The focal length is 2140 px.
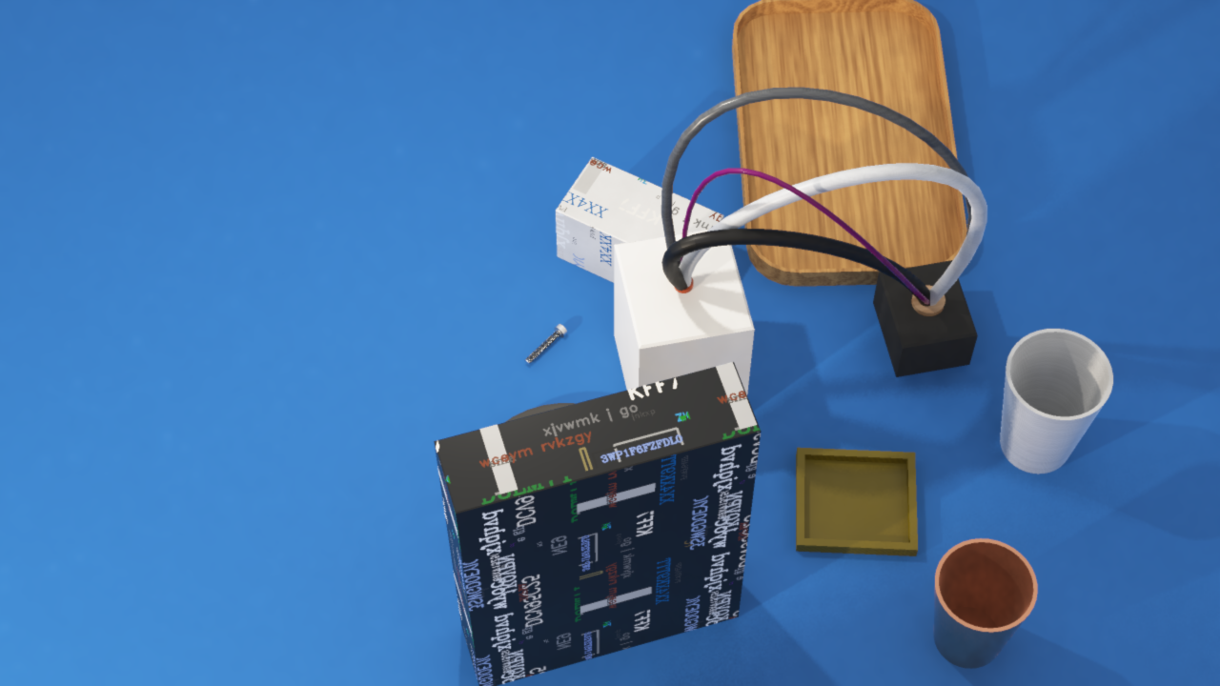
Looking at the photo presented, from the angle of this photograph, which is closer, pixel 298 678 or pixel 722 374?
pixel 722 374

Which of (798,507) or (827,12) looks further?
(827,12)

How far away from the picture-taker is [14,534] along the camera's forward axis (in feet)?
5.645

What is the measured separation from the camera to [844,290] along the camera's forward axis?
1.840m

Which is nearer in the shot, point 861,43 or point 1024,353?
point 1024,353

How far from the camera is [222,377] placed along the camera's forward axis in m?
1.796

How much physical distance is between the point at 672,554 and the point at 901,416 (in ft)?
1.035

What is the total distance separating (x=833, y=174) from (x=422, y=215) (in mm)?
469

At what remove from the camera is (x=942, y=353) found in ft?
5.815

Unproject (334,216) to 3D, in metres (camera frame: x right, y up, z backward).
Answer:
(-0.242, 0.111, -1.881)

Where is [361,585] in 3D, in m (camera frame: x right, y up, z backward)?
(-0.197, -0.192, -1.697)

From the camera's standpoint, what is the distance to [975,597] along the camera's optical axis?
1.670 meters

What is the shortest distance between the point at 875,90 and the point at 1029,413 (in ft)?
1.364

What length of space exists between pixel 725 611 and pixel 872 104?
410 millimetres

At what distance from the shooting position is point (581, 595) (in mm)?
1559

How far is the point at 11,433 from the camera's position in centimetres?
176.8

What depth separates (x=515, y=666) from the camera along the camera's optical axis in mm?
1631
